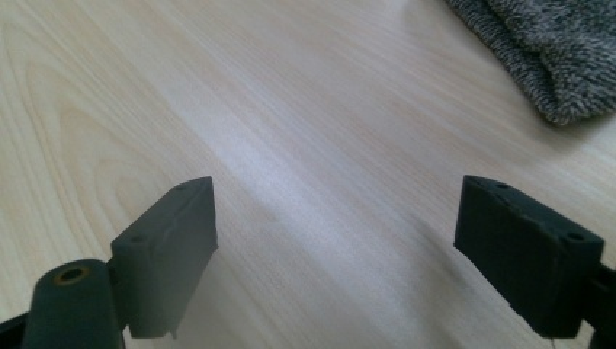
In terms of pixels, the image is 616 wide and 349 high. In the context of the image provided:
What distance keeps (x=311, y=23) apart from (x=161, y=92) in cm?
8.6

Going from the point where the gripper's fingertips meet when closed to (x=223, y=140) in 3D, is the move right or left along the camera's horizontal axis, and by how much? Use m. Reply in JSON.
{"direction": "left", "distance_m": 0.045}

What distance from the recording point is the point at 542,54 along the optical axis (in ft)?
0.438

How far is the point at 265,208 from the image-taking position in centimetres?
11.8

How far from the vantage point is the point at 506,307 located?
101mm

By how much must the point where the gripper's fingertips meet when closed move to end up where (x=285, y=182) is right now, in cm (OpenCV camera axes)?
(-1.7, -0.3, 1.1)

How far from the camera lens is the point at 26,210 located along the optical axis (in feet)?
0.392

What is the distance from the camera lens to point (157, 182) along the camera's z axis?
4.90 inches

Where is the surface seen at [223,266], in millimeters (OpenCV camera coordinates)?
(-29, 32, 108)

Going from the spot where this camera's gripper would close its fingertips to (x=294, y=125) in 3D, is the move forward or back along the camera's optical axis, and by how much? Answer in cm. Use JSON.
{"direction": "forward", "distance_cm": 2.5}

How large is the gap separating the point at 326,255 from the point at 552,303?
0.063m

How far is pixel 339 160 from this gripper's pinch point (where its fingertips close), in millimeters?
21

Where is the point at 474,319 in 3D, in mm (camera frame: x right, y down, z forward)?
(53, 46, 99)

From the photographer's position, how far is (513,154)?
129 millimetres

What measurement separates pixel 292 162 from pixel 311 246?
0.117ft

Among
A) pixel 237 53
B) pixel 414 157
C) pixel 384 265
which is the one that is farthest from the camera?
pixel 237 53

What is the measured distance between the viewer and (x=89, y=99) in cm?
14.6

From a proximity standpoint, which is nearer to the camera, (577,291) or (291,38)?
(577,291)

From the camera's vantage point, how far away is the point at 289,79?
151mm

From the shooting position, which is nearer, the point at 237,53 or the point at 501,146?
the point at 501,146

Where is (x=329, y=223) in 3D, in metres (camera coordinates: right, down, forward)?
(0.008, 0.018, 0.115)

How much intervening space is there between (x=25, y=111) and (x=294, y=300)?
5.86 inches

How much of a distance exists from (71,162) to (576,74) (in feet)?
0.659

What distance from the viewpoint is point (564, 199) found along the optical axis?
119mm

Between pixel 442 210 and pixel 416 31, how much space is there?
0.337ft

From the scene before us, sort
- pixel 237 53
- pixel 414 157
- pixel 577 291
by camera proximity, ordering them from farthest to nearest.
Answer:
pixel 237 53 > pixel 414 157 > pixel 577 291

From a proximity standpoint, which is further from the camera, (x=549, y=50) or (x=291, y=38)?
(x=291, y=38)
